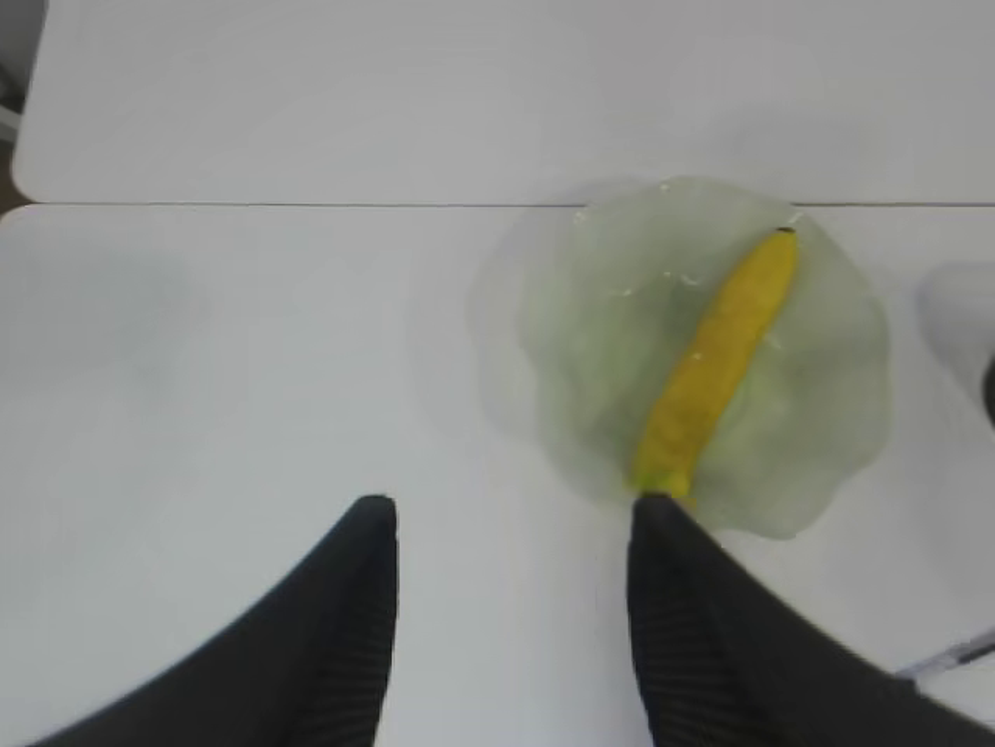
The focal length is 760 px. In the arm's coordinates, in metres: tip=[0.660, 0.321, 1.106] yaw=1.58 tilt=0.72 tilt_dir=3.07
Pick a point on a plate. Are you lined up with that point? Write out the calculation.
Plate: at (591, 312)
Spot straight below the gripper: (462, 611)
Gap right in the picture ~ 0.077 m
Gap up in the picture ~ 0.179 m
Picture right, in the arm's axes = (cos(yaw), sin(yaw)) = (cos(1.58), sin(1.58)) = (-0.009, 1.000)
Picture up, in the arm's axes = (-sin(yaw), cos(yaw)) = (-1.000, -0.009)
Move = gap right * picture right + gap up * picture up = 0.077 * (-0.009, 1.000) + 0.179 * (-1.000, -0.009) = (-0.180, 0.075) m
Target = tip + move = (0.660, 0.321) + (-0.180, 0.075) = (0.480, 0.396) m
Length of the move = sqrt((-0.180)**2 + 0.075**2) = 0.195 m
Lined up (within 0.02 m)? 0.195 >= 0.02, so no
